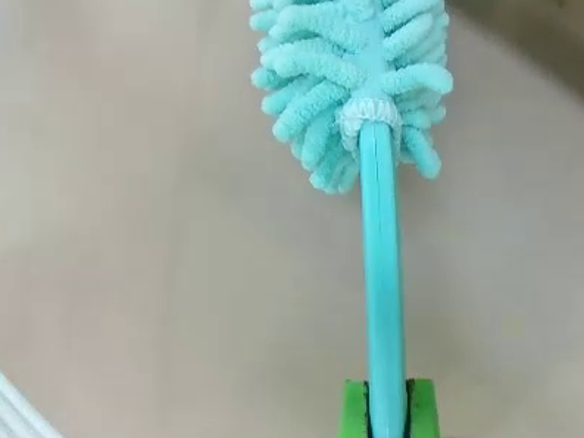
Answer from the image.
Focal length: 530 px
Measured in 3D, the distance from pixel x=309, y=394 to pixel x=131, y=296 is 14cm.
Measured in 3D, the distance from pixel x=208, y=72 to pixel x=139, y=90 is 5cm.
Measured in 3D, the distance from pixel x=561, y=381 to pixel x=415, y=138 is 23cm.
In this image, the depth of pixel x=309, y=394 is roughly 33cm.
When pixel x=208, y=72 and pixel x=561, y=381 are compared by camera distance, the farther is pixel x=208, y=72.
